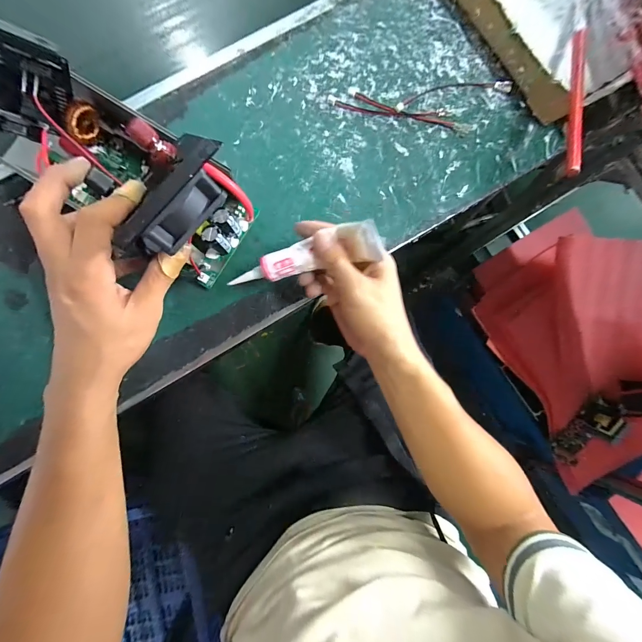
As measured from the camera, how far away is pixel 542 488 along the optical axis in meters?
0.88

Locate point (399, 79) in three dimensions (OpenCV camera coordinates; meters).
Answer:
(0.088, -0.270, 0.332)

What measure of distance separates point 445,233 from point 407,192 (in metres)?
0.92

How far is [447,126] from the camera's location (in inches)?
12.90

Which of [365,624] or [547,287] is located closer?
[365,624]

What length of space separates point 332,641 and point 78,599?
20.1 cm

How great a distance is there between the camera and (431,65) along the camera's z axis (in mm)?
334

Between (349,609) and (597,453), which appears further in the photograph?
(597,453)

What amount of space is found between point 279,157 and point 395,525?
0.45 metres

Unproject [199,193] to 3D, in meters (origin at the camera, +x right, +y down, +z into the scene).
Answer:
(-0.083, -0.087, 0.203)

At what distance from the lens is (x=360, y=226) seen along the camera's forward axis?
0.772 feet

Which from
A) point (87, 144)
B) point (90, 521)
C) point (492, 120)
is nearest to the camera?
point (90, 521)

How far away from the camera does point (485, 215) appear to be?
3.327 feet

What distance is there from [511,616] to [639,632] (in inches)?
3.41

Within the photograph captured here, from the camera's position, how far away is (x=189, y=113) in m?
0.32

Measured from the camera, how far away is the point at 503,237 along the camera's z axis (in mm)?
1019

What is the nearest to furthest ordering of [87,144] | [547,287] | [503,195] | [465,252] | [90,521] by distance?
[90,521] → [87,144] → [547,287] → [503,195] → [465,252]

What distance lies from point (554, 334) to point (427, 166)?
0.67 meters

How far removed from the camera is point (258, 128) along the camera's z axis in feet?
1.06

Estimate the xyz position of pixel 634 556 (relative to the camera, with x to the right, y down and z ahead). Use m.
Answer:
(0.800, 0.601, 0.758)

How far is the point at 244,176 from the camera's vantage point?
0.32m

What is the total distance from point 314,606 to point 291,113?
0.49 metres

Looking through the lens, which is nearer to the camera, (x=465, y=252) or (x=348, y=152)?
(x=348, y=152)
